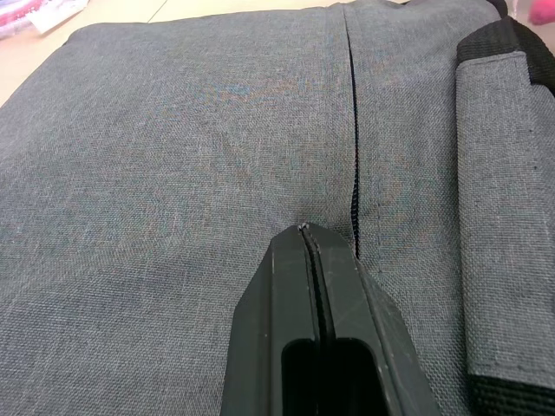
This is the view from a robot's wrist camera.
The z-distance from the camera to the spot at pixel column 367, row 289 is 0.066 meters.
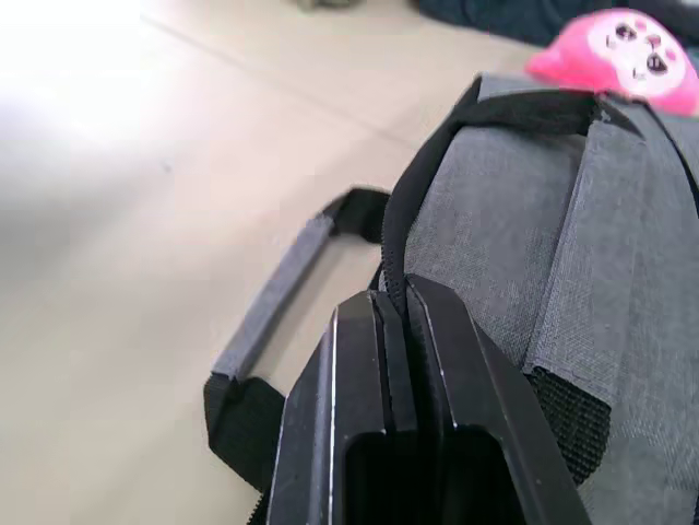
The z-distance from the camera to the spot at pixel column 486, row 190 is 0.136 meters.
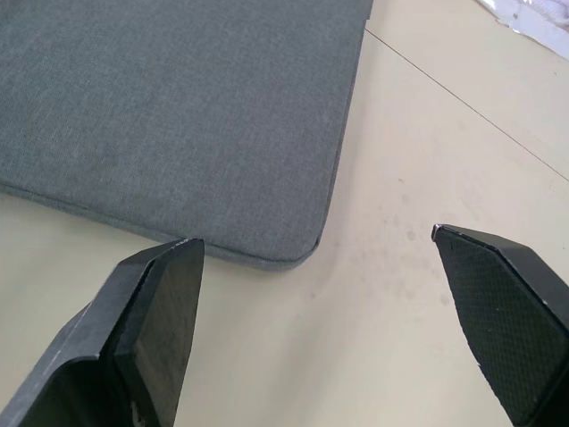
The z-distance from the camera to the spot at pixel column 367, row 139 is 0.264 meters.
